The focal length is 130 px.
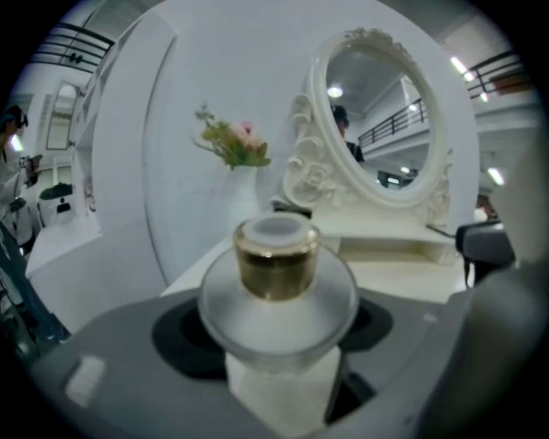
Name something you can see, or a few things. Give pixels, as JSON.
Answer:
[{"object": "bottle", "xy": [277, 283]}]

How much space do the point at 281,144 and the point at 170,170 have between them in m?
0.448

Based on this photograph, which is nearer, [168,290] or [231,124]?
[168,290]

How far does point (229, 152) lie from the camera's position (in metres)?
0.264

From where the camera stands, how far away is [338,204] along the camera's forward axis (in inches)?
13.06

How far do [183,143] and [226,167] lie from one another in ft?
0.707

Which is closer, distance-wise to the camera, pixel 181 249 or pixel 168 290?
pixel 168 290

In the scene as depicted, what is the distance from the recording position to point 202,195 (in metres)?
0.431

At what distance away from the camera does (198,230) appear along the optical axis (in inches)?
18.62

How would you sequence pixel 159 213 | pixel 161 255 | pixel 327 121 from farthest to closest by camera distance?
pixel 161 255 → pixel 159 213 → pixel 327 121

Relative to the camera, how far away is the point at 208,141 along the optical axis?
243mm

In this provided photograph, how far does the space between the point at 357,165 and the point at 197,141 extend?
1.287 feet

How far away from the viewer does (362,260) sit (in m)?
0.282

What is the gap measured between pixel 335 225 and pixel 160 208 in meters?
0.682

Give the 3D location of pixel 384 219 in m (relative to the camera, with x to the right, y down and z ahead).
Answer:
(0.328, 0.001, 0.320)

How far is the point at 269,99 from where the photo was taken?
30.6 cm

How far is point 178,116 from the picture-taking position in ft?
1.156

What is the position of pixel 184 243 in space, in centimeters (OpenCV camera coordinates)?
(-40.0, 10.8, 50.2)
